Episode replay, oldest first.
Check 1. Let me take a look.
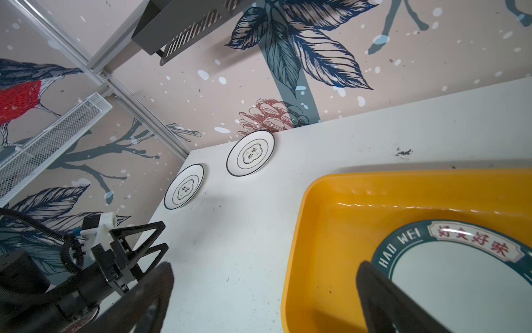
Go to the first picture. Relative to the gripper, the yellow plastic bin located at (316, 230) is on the right.
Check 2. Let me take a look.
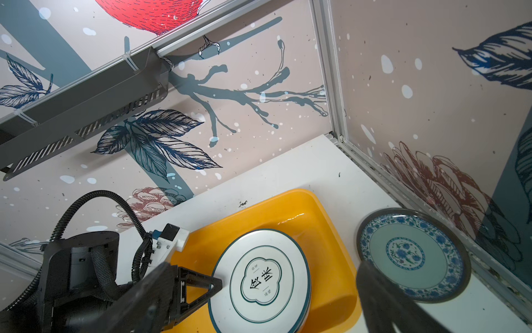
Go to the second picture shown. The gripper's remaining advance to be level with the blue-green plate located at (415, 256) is 15.7 centimeters.
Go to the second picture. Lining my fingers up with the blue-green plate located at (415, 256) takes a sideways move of 25.2 centimeters to the right.
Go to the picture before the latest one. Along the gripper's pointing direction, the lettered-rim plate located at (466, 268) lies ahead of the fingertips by 7.9 centimeters.
